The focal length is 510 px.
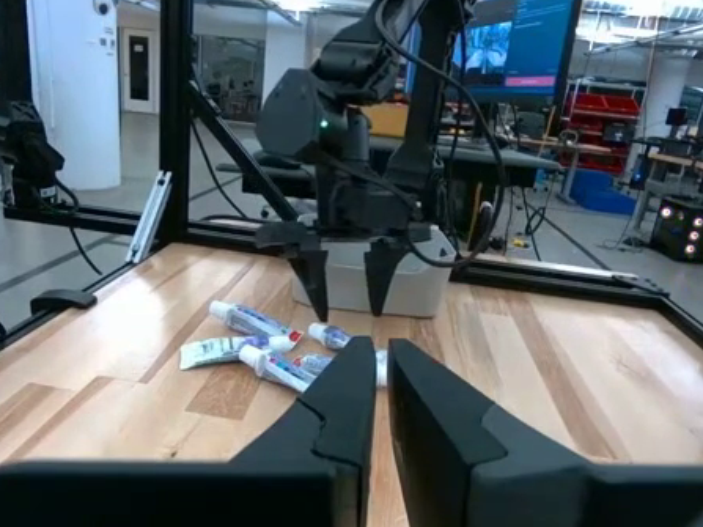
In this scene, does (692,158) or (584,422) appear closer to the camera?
(584,422)

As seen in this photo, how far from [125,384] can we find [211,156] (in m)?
0.49

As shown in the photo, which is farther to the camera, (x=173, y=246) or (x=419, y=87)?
(x=173, y=246)

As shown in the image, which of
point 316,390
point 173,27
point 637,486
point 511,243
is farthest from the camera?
point 511,243

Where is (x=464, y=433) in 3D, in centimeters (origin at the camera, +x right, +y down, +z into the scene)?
(1.5, 2.2, 6.6)

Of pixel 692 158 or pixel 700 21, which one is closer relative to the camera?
pixel 692 158

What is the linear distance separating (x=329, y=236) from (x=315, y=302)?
6.7 cm

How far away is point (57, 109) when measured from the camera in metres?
3.33

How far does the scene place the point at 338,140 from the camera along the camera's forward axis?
473 millimetres

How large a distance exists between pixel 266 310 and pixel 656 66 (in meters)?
5.44

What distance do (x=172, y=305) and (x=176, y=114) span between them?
311 mm

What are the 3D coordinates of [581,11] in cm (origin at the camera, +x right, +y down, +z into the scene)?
(41.4, -45.5, 94.0)

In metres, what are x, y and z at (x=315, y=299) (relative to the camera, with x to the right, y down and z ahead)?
(-0.036, 0.036, 0.506)

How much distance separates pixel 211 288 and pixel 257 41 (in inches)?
167.80

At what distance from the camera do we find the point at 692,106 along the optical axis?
4.80 metres

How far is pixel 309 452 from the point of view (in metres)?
0.06

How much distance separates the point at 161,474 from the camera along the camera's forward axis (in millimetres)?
35

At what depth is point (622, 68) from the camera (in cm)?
488.3

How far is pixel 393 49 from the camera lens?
503 millimetres

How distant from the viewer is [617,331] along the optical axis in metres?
0.66

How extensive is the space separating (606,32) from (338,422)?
562.0 cm

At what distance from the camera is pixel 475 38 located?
1227mm

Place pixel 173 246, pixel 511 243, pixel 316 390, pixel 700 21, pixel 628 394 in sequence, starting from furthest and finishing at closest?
pixel 700 21 > pixel 511 243 > pixel 173 246 > pixel 628 394 > pixel 316 390
